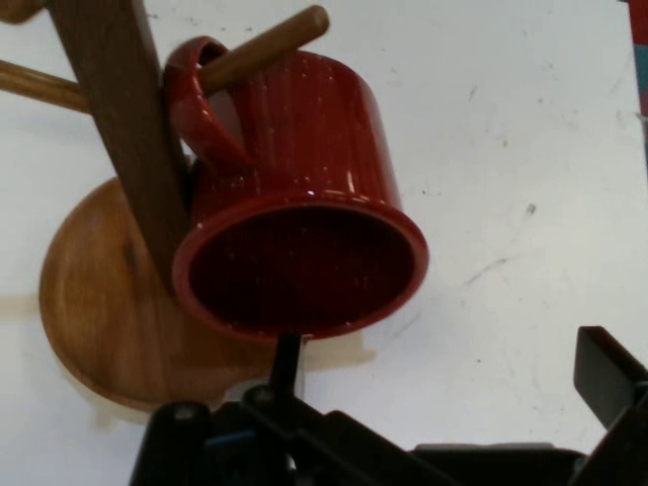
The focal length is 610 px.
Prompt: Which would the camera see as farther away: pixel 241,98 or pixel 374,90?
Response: pixel 374,90

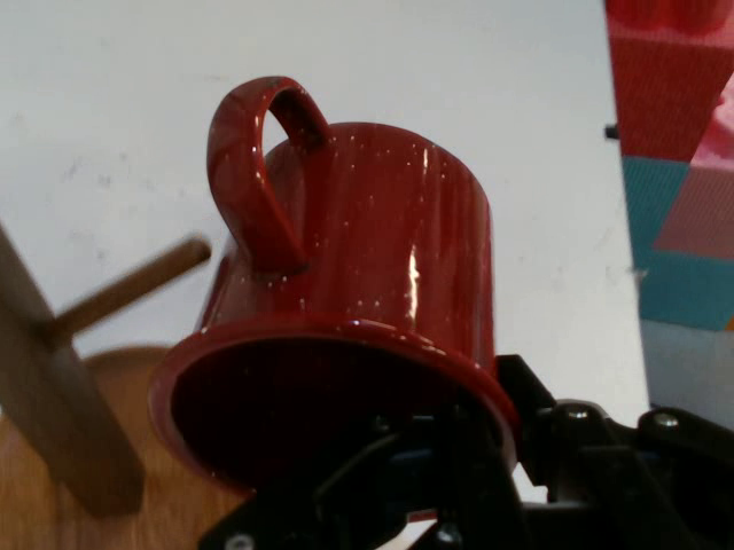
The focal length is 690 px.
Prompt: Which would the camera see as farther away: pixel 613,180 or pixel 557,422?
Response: pixel 613,180

